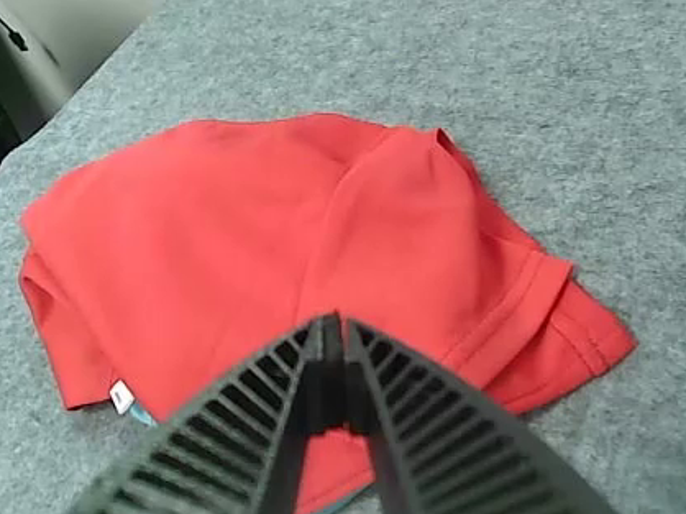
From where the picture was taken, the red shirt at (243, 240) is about 0.28m away.
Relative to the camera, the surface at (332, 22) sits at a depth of 0.44m.
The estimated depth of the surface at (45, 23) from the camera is 0.93m.
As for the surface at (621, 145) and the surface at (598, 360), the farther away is the surface at (621, 145).
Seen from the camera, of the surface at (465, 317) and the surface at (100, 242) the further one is the surface at (100, 242).
